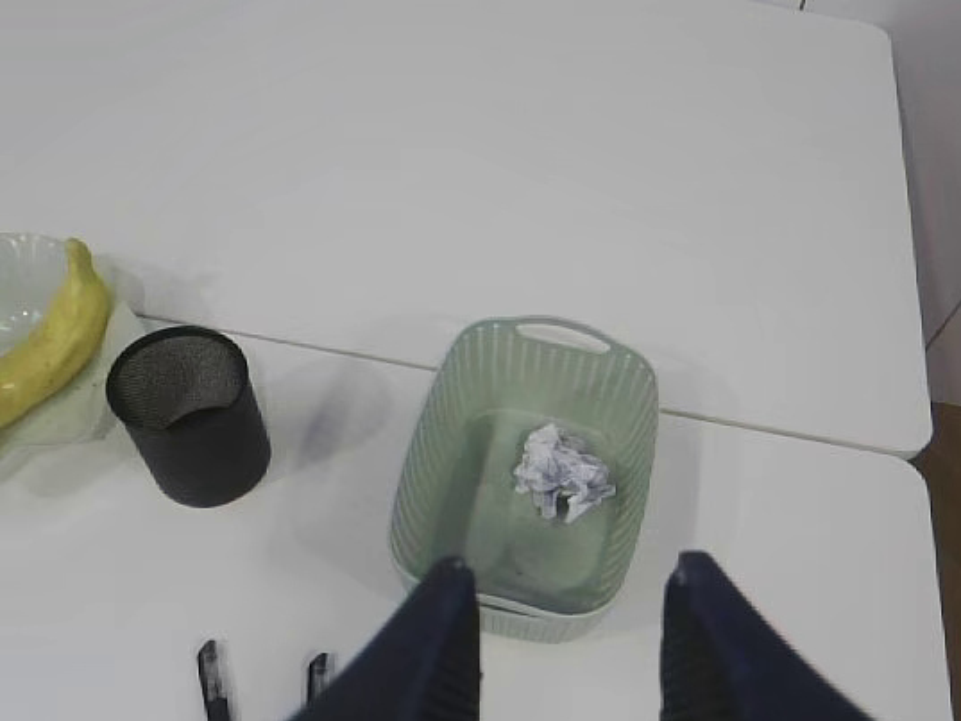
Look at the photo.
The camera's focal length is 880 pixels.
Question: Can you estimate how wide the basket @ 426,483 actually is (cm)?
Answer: The basket @ 426,483 measures 15.9 cm across.

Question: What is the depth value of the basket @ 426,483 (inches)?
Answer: The basket @ 426,483 has a depth from the camera of 23.3 in.

